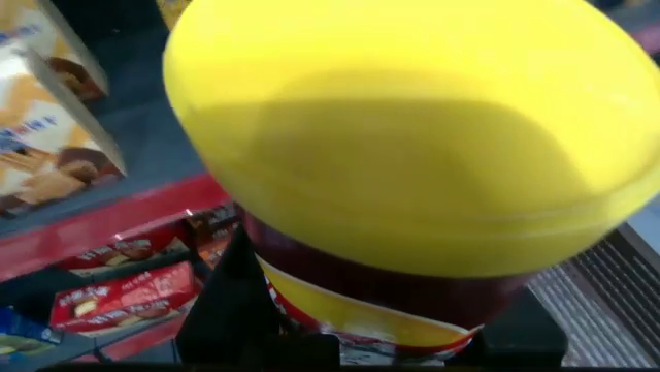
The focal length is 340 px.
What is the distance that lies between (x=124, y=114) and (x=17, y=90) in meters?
0.129

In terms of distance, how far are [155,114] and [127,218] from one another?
125 millimetres

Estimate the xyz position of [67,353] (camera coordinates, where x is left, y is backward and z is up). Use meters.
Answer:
(0.474, -0.613, -0.306)

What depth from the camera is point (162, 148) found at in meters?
0.372

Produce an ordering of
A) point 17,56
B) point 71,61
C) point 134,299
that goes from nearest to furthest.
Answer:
point 17,56 < point 71,61 < point 134,299

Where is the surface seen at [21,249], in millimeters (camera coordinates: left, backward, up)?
(303, -333, -64)

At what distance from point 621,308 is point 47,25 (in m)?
0.686

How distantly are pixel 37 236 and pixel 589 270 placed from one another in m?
0.600

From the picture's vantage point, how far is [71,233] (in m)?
0.344

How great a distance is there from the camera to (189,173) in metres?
0.364

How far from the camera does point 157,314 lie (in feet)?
2.015

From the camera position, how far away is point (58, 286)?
628 mm

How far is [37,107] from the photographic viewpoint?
11.15 inches

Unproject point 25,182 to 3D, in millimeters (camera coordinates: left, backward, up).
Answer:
(279, -311, 2)

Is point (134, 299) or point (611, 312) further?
point (134, 299)

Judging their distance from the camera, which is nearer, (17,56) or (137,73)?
(17,56)

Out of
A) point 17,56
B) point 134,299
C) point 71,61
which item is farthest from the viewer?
point 134,299

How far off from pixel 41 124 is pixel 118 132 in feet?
0.309

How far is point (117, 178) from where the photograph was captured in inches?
13.83

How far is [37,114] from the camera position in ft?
0.933

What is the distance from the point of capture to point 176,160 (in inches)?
14.33

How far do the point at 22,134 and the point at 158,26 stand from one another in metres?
0.265

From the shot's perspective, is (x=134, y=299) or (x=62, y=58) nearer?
(x=62, y=58)
